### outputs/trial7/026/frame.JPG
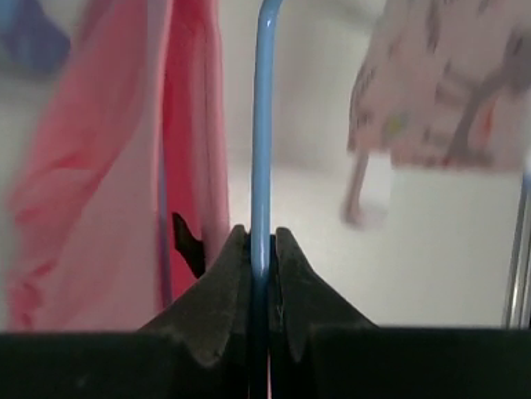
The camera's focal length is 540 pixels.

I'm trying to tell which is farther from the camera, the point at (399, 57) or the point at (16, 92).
The point at (16, 92).
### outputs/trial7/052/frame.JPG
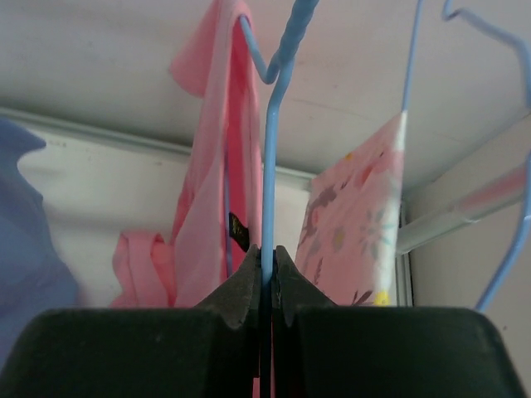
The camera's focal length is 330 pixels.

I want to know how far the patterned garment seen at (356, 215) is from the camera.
Approximately 31.0 centimeters.
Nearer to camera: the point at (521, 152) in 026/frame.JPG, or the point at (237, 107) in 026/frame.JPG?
The point at (521, 152) in 026/frame.JPG.
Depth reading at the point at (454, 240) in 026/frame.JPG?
Approximately 54.0 centimeters.
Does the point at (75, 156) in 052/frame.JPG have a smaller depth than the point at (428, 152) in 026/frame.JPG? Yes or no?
No.
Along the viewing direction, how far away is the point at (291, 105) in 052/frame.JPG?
Approximately 49.3 centimeters.
